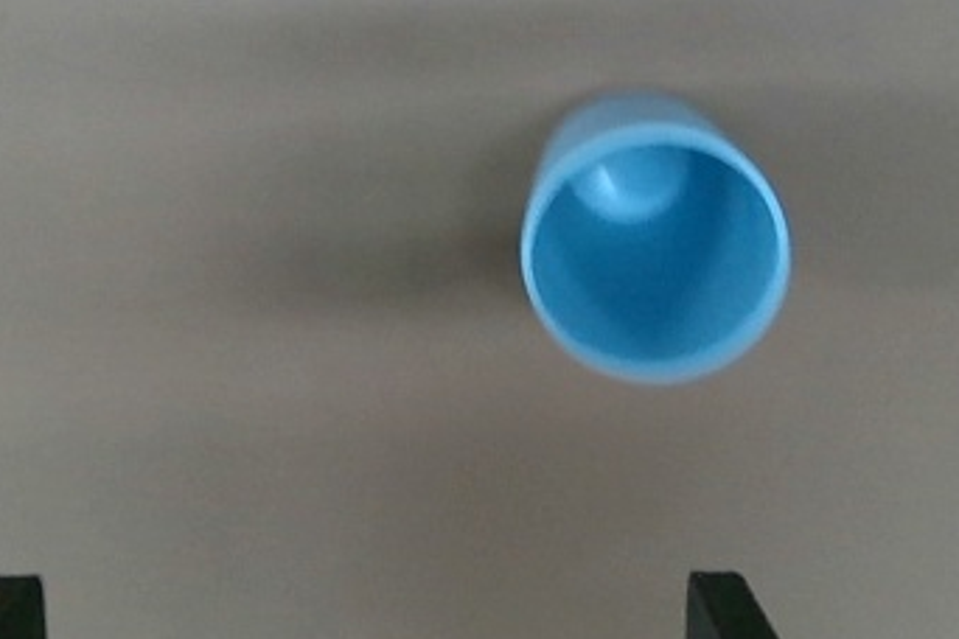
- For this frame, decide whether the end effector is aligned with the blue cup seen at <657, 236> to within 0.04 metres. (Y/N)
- N
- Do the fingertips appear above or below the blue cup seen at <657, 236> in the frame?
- Below
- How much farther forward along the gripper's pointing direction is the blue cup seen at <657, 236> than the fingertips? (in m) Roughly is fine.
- About 0.26 metres
